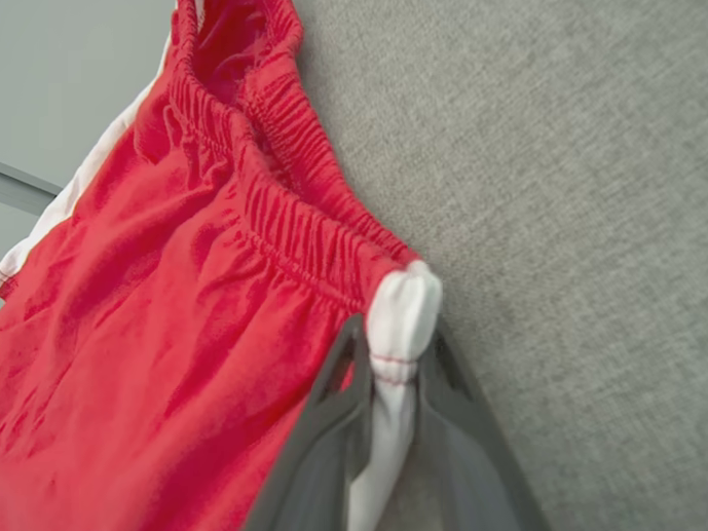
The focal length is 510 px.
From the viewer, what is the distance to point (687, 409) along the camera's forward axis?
69 millimetres

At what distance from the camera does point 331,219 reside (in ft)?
0.390

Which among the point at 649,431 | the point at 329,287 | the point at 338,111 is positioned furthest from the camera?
the point at 338,111

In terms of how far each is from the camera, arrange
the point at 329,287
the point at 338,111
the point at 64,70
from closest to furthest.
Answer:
the point at 329,287 → the point at 338,111 → the point at 64,70

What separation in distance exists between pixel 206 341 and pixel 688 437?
0.110m

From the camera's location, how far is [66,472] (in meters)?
0.170

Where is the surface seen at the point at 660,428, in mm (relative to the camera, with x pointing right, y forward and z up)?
(44, 70, -24)

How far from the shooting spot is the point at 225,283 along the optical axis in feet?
0.454

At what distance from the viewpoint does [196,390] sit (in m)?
0.134

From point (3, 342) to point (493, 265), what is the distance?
0.269 m

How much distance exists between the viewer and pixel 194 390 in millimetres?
134

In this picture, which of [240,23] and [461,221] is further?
[240,23]

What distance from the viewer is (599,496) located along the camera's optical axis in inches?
2.86

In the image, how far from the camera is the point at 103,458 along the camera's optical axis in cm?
15.7

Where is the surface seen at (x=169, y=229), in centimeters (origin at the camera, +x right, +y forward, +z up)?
(-6.3, 17.7, 1.2)

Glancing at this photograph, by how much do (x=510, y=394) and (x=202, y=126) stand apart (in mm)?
130

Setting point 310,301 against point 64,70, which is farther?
point 64,70

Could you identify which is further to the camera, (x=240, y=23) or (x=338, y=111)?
(x=240, y=23)

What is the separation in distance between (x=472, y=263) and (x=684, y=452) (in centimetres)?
4.9

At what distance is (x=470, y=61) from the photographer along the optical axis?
0.123 metres

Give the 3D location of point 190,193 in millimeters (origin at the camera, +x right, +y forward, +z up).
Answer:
(-54, 171, 24)

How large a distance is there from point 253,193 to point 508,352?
0.268 feet

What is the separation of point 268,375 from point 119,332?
89 mm
